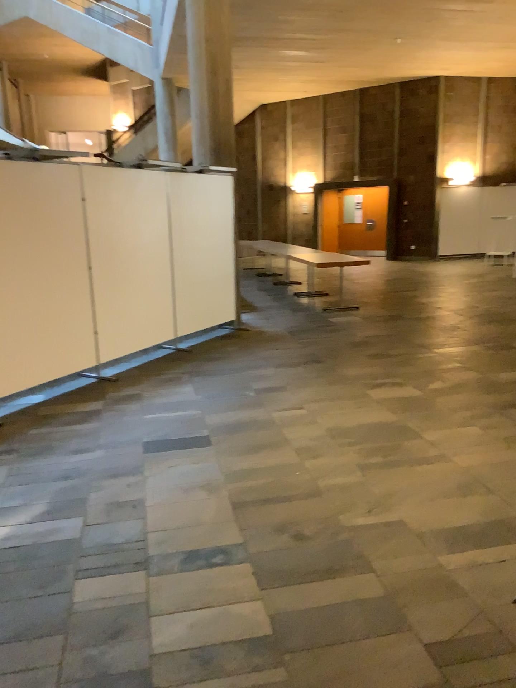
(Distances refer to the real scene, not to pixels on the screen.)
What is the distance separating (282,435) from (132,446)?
1.02 metres

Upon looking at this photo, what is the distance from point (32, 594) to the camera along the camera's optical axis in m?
2.39

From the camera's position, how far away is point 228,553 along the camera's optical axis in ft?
8.65

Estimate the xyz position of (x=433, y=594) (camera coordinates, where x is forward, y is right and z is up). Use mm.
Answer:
(2330, 713, -1045)

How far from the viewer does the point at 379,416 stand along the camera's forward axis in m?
4.23

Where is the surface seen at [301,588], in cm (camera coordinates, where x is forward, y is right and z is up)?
(238, 18, -104)

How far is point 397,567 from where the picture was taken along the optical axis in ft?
8.25

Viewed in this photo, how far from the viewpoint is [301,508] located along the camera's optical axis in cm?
304

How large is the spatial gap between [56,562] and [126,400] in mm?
2166

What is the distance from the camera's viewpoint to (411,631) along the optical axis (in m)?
2.12

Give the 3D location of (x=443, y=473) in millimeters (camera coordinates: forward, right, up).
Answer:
(3377, 1097, -803)

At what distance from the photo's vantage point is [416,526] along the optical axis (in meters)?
2.84

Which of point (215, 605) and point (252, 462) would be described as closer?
point (215, 605)

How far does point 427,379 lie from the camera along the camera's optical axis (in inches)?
191

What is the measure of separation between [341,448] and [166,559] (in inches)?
59.9

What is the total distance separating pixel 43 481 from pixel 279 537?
1.51 meters

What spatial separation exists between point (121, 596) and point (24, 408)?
104 inches

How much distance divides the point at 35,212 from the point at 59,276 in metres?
0.56

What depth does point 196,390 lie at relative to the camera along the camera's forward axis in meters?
4.87
